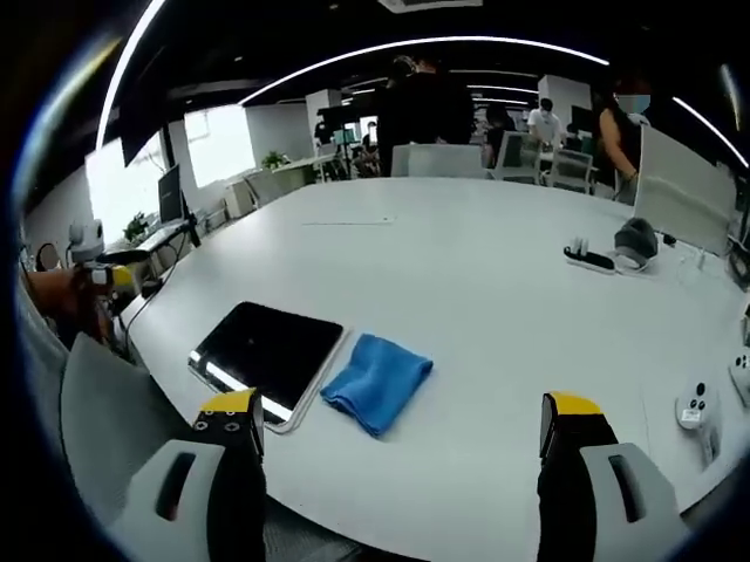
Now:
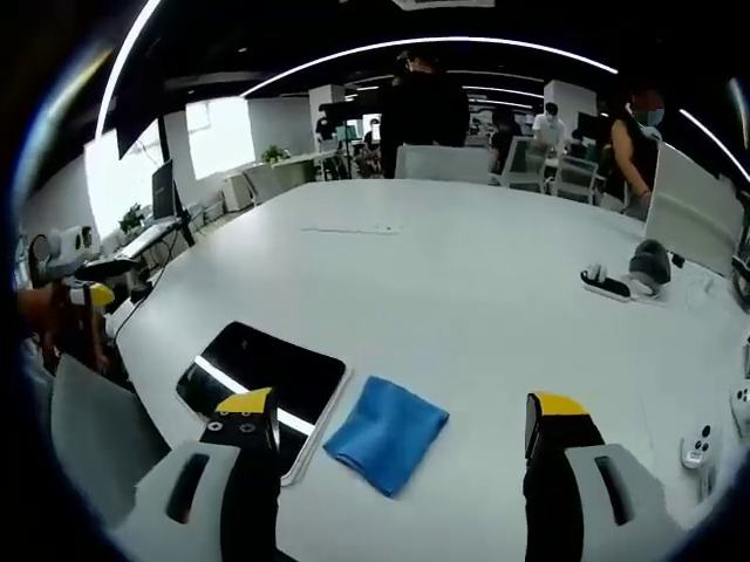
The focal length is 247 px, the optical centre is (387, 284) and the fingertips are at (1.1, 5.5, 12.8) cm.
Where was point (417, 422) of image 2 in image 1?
[402, 370]
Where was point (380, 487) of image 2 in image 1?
[369, 427]
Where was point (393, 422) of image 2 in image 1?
[381, 371]
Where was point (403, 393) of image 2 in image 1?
[392, 347]
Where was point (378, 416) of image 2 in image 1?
[368, 367]
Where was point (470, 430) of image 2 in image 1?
[457, 381]
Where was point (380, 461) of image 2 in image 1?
[368, 406]
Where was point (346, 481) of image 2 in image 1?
[338, 425]
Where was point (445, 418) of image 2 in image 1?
[429, 366]
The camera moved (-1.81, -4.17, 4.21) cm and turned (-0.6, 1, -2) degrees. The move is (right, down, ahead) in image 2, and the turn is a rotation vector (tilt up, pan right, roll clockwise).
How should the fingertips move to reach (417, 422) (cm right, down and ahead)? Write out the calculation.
In image 1: (402, 370)
Lens distortion: too large to triangulate
Depth by eye ≈ 20.2 cm
Right of the camera ≈ 2.8 cm
Down from the camera ≈ 12.8 cm
Offset = (right, down, depth) − fingertips = (2.8, 12.8, 20.2) − (1.1, 5.5, 12.8) = (1.7, 7.3, 7.4) cm
Between the fingers? no
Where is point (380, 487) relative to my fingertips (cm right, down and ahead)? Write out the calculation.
In image 1: (369, 427)
Lens distortion: too large to triangulate
Depth by eye ≈ 15.3 cm
Right of the camera ≈ -0.6 cm
Down from the camera ≈ 16.9 cm
Offset = (right, down, depth) − fingertips = (-0.6, 16.9, 15.3) − (1.1, 5.5, 12.8) = (-1.7, 11.4, 2.5) cm
Between the fingers? no
